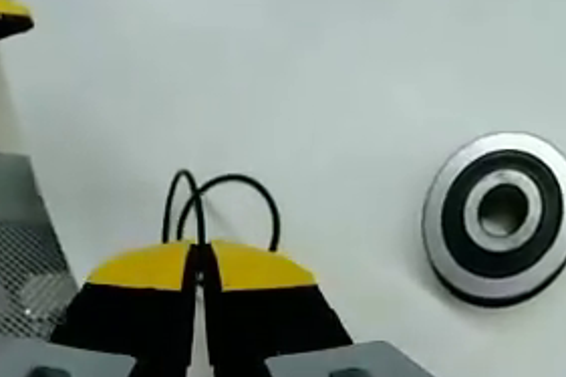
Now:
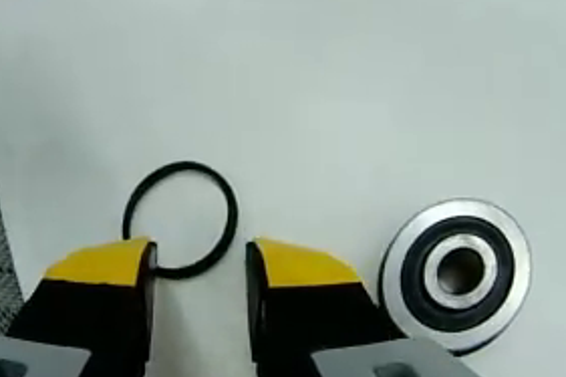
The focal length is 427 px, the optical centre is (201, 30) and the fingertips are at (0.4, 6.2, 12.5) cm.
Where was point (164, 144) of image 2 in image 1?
[198, 156]
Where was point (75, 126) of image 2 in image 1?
[115, 159]
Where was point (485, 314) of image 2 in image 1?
[539, 250]
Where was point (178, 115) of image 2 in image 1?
[205, 127]
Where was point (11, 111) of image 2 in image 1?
[55, 161]
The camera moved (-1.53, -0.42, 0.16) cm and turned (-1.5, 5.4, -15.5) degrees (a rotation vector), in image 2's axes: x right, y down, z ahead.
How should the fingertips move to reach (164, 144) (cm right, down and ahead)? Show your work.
Match in image 1: (198, 156)
Lens distortion: small
With the camera's turn undone = (198, 156) rotated by (1.5, -5.4, 15.5) degrees = (126, 134)
Parallax in x = 126 - 164 = -38 px
Pixels from centre = 126 - 201 = -75 px
Depth = (focal length * move right - pixels from centre * move ahead) / parallax = (427 * (-1.53) - (-75) * 0.16) / (-38) = (-653.31 - (-12)) / (-38) = -641.31 / (-38) = 16.9 cm
Right of the camera = (x - centre x) * depth / focal length = (164 - 201) * 16.9 / 427 = -1.5 cm
Down from the camera = (y - centre y) * depth / focal length = (144 - 30) * 16.9 / 427 = 4.5 cm
From the fingertips = (right, down, depth) - fingertips = (-1.5, 4.5, 16.9) - (0.4, 6.2, 12.5) = (-1.9, -1.7, 4.4) cm
Would closing now pinch that exact spot? no
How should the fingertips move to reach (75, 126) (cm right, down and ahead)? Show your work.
Match in image 1: (115, 159)
Lens distortion: small
With the camera's turn undone = (115, 159) rotated by (1.5, -5.4, 15.5) degrees = (43, 117)
Parallax in x = 43 - 75 = -32 px
Pixels from centre = 43 - 201 = -158 px
Depth = (focal length * move right - pixels from centre * move ahead) / parallax = (427 * (-1.53) - (-158) * 0.16) / (-32) = (-653.31 - (-25.28)) / (-32) = -628.03 / (-32) = 19.6 cm
Right of the camera ≈ -6.0 cm
Down from the camera ≈ 4.6 cm
From the fingertips = (right, down, depth) - fingertips = (-6.0, 4.6, 19.6) - (0.4, 6.2, 12.5) = (-6.4, -1.6, 7.1) cm
Would closing now pinch that exact spot? no
